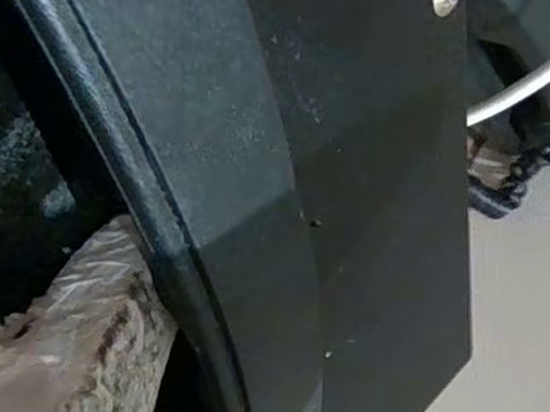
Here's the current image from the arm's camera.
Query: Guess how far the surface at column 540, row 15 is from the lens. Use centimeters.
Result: 32.5
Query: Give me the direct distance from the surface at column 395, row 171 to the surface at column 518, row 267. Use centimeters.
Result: 34.5
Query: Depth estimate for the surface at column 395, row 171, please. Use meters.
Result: 0.162
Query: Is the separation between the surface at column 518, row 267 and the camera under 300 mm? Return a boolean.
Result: False
